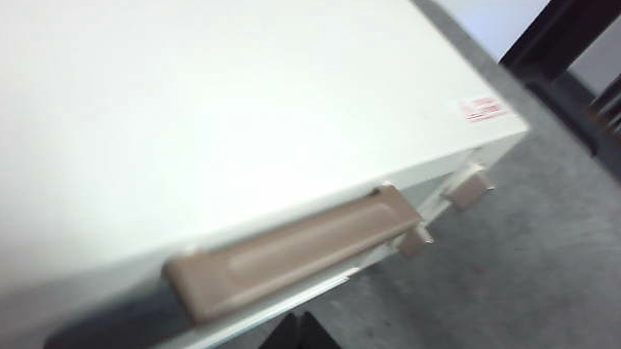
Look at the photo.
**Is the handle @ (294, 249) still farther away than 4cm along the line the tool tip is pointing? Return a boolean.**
true

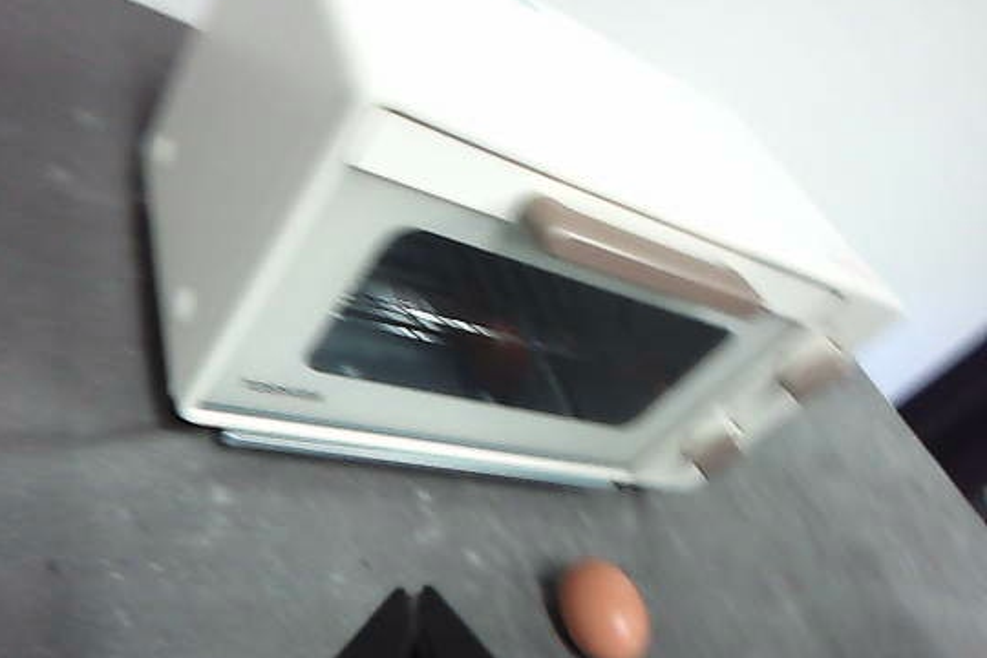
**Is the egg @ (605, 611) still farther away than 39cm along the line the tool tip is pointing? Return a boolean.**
false

